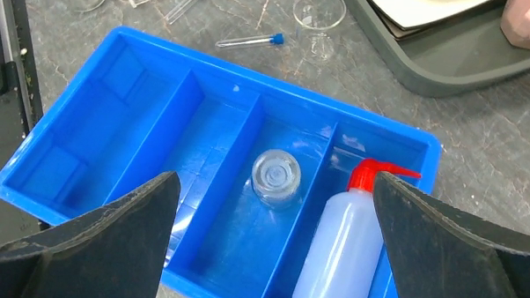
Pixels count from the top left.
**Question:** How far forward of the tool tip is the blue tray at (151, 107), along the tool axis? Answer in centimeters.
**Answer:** 21.2

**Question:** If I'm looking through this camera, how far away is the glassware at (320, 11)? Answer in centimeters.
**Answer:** 46.6

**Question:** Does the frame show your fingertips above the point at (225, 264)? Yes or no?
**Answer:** Yes.

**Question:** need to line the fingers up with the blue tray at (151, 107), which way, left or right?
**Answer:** left

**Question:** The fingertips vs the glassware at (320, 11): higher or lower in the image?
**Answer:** Lower.

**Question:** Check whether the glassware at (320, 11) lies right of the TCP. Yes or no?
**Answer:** Yes.

